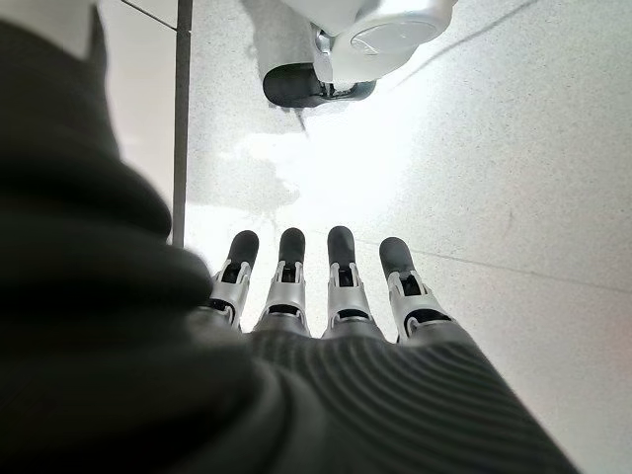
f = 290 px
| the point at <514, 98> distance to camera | 0.468 m |
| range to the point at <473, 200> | 0.537 m |
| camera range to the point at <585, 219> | 0.517 m |
